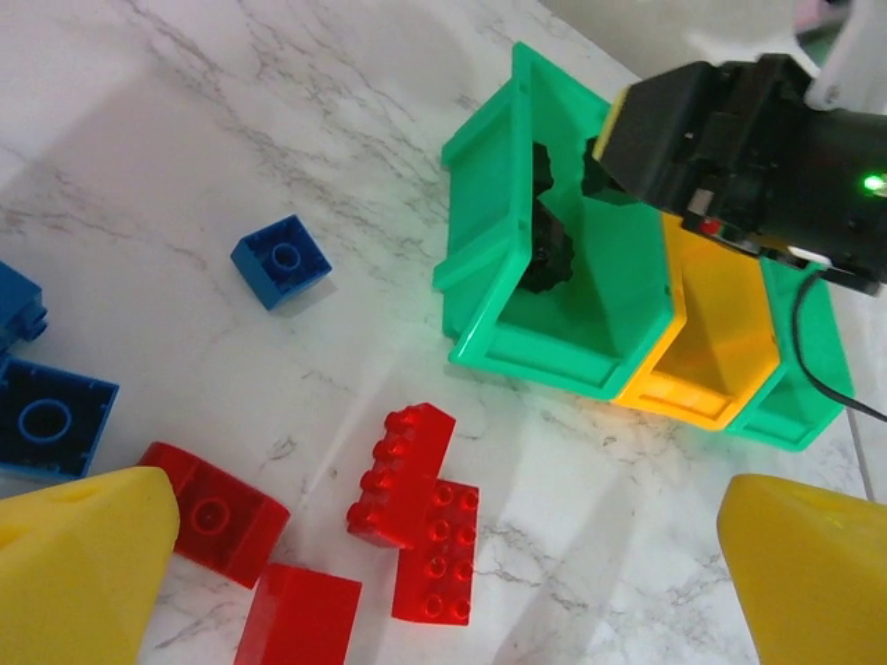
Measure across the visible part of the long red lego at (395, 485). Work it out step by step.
Real size ≈ 6.5 cm
Edges: (377, 543), (423, 404)
Size in the image = √((423 − 377)² + (543 − 404)²) = 146 px
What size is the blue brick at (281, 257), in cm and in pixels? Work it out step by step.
Real size ≈ 3.6 cm
Edges: (246, 281), (311, 238)
Size in the image = √((311 − 246)² + (281 − 238)²) = 78 px
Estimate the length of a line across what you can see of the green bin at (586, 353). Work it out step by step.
Real size ≈ 18.5 cm
Edges: (547, 383), (568, 77)
Size in the image = √((568 − 547)² + (383 − 77)²) = 307 px
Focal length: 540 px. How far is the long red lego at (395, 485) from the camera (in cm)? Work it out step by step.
Depth = focal length × real size ÷ size in the image = 540 × 6.5 ÷ 146 = 24.0 cm
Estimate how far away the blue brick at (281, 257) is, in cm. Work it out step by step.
Depth = focal length × real size ÷ size in the image = 540 × 3.6 ÷ 78 = 24.9 cm
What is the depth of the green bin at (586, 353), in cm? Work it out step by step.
Depth = focal length × real size ÷ size in the image = 540 × 18.5 ÷ 307 = 32.5 cm
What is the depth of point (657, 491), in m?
0.383
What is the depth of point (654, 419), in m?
0.405
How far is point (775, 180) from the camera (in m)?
0.208
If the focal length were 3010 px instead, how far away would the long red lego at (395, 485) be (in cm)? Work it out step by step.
Depth = focal length × real size ÷ size in the image = 3010 × 6.5 ÷ 146 = 134.0 cm
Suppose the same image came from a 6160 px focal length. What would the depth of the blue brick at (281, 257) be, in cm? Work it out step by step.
Depth = focal length × real size ÷ size in the image = 6160 × 3.6 ÷ 78 = 284.3 cm
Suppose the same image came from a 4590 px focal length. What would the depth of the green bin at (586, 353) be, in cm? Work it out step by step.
Depth = focal length × real size ÷ size in the image = 4590 × 18.5 ÷ 307 = 276.6 cm
